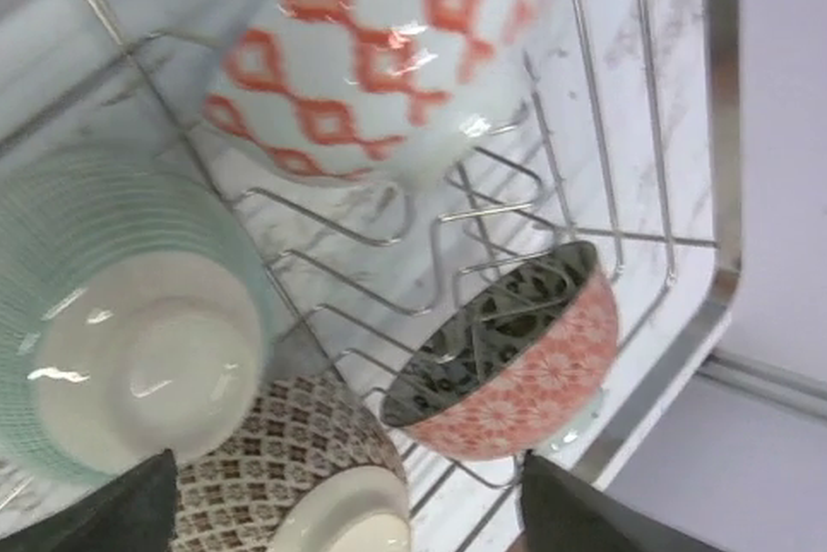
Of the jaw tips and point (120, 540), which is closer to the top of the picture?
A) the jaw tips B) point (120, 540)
A

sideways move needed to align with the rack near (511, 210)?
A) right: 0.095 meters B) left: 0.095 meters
A

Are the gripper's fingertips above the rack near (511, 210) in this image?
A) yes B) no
B

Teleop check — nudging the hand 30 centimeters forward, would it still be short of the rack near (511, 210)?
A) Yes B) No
B

